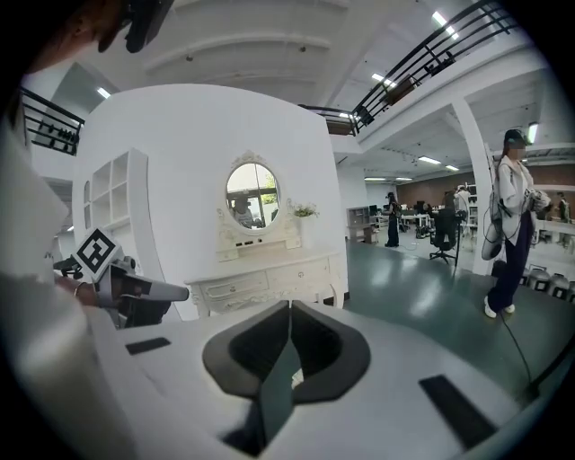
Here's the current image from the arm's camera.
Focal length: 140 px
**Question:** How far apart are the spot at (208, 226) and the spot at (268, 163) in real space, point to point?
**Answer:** 28.4 in

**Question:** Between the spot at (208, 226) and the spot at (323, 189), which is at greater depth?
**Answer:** the spot at (323, 189)

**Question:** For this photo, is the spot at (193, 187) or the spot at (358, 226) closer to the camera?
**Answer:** the spot at (193, 187)

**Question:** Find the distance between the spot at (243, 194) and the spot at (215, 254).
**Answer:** 21.5 in

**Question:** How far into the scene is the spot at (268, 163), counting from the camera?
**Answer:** 42.2 in

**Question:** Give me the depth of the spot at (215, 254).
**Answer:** 40.0 in

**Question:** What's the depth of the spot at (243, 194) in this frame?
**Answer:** 41.8 in

